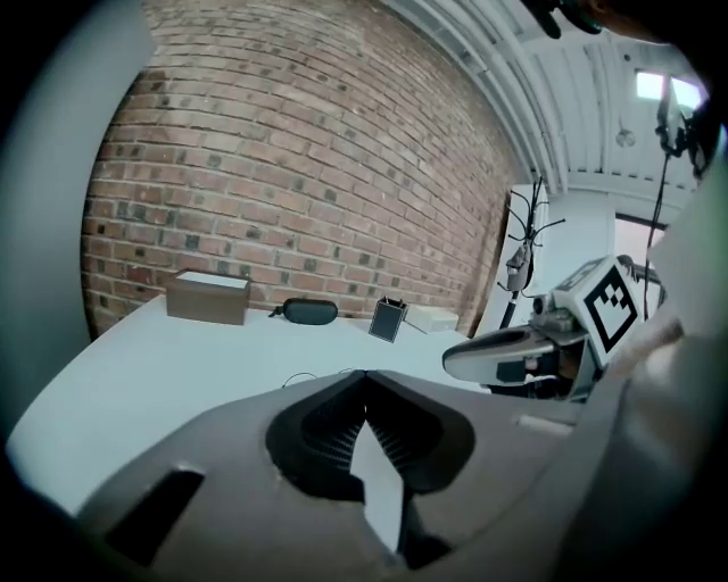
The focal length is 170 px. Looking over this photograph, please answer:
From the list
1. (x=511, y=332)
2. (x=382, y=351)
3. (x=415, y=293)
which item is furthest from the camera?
(x=415, y=293)

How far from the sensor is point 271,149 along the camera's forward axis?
380 millimetres

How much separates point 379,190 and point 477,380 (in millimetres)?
632

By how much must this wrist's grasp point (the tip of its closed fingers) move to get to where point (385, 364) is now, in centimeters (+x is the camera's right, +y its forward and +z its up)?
(4.4, 29.3, -14.1)

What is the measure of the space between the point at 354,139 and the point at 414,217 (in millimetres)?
389

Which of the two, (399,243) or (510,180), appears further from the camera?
(510,180)

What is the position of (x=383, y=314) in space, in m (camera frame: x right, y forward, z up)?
(0.062, 0.521, -0.086)

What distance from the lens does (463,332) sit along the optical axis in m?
1.228

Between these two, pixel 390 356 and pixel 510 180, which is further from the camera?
pixel 510 180

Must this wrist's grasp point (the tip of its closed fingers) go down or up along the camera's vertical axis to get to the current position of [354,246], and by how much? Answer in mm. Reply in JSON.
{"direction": "up", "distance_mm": 196}

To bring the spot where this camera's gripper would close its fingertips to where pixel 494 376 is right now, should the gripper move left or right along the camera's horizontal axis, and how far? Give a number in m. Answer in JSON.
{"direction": "right", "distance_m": 0.106}

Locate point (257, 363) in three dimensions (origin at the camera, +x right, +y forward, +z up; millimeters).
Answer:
(-200, 278, -145)

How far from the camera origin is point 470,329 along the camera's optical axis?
50.45 inches

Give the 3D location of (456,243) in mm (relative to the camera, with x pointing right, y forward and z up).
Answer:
(524, 887, 241)

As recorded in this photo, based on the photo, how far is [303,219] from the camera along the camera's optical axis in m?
0.490

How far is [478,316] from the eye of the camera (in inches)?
51.09

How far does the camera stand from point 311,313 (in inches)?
18.83

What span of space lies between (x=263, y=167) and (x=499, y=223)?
158.6cm

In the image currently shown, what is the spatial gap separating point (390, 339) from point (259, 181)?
610 millimetres

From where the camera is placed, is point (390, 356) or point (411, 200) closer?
point (390, 356)

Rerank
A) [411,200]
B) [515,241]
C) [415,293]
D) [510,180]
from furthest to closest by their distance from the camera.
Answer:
1. [510,180]
2. [515,241]
3. [415,293]
4. [411,200]

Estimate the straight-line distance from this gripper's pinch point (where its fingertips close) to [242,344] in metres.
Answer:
0.336

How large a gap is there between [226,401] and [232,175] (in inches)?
20.84

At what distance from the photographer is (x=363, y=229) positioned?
1.953ft

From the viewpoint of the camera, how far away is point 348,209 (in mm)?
550

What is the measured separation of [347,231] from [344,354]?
39.2 centimetres

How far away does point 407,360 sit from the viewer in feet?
1.452
